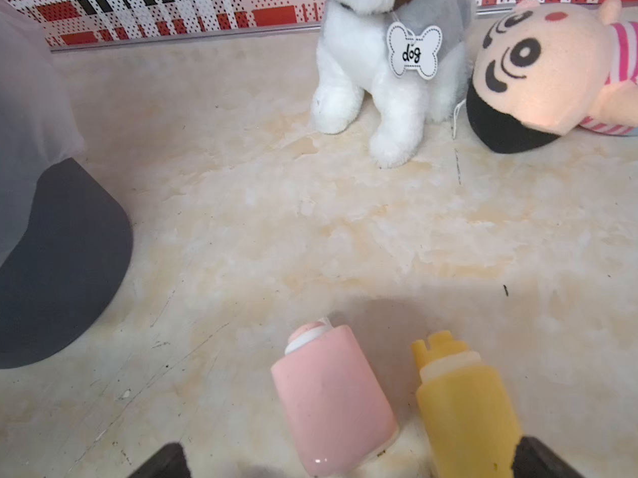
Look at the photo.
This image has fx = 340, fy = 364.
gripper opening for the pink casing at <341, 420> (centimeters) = 5.3
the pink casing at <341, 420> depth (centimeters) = 18.2
